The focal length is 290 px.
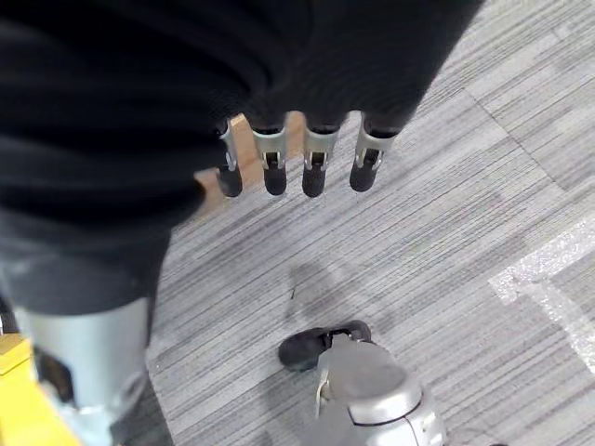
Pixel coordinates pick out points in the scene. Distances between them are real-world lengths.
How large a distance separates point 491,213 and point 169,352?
73.2 centimetres

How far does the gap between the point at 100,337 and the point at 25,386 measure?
1.760ft

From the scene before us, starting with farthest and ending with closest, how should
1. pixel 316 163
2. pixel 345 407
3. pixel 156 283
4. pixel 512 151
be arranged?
pixel 512 151, pixel 345 407, pixel 316 163, pixel 156 283

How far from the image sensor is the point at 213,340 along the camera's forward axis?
24.03 inches

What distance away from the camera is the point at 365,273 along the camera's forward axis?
0.609 metres

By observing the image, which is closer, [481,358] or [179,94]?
[179,94]

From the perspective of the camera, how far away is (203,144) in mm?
57

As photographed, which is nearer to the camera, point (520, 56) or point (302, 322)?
point (302, 322)

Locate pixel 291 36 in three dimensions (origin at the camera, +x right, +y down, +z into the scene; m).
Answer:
(0.001, -0.035, 0.052)

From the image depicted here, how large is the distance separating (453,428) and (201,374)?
1.605ft

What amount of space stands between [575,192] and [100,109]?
33.18 inches

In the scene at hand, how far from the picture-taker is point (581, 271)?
57.0 cm

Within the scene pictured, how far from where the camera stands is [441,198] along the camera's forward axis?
2.058ft

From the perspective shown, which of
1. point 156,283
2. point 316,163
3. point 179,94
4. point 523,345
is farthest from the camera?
point 523,345

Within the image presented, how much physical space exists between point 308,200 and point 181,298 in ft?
1.146

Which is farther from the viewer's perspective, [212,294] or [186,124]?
[212,294]

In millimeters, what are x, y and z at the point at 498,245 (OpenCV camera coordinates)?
(437, 18, 597)

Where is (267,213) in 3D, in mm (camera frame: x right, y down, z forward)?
(-35, -52, 645)

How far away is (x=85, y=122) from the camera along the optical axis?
0.044 metres

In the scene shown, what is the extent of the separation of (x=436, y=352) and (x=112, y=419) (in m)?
0.597

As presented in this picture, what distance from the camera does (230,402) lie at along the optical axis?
58.4cm

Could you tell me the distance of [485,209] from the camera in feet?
2.012

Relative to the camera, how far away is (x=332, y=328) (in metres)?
0.571
